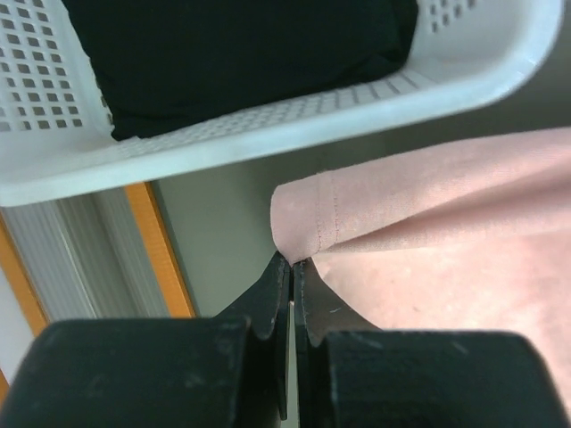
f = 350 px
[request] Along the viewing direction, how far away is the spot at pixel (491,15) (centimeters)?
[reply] 16.9
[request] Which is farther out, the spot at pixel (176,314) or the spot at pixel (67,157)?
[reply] spot at pixel (176,314)
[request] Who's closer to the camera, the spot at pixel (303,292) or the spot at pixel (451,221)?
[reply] spot at pixel (303,292)
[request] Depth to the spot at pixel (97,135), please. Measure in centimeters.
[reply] 29.8
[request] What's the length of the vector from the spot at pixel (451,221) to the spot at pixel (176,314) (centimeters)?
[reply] 26.0
